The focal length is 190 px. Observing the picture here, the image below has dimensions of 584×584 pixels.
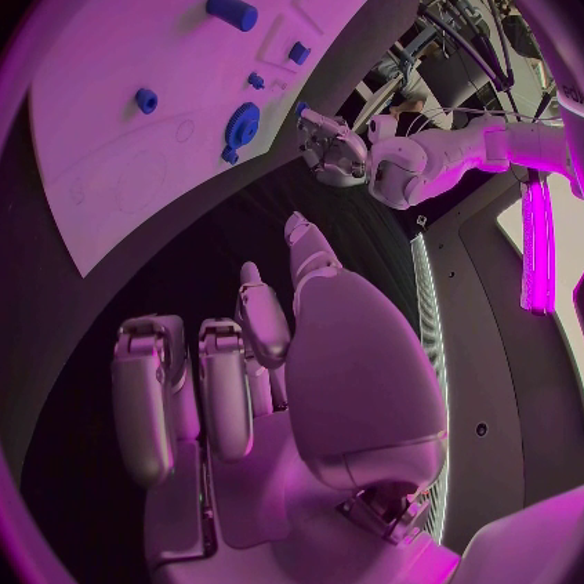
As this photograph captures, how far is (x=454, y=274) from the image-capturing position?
1.453 m

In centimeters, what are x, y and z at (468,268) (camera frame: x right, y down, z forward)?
(173.3, -20.6, 131.6)

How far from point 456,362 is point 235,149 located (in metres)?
1.651

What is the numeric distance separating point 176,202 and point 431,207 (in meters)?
3.058

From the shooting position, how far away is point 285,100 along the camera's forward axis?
26.8 centimetres

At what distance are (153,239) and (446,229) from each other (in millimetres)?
2868

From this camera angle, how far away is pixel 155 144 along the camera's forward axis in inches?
5.12

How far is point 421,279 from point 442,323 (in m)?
0.687

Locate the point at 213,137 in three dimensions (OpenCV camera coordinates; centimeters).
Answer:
(-10.4, -16.2, 20.1)

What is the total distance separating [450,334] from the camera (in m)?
1.189

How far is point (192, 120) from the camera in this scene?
0.497 ft

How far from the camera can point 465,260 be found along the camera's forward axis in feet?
4.566

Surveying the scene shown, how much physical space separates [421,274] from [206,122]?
241.4 cm

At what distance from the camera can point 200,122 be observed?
6.42 inches

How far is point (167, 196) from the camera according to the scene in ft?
0.656

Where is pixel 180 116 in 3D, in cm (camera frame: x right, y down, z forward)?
(-11.1, -13.8, 13.4)

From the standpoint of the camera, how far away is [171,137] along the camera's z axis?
143 millimetres

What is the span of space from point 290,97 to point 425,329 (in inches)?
71.32
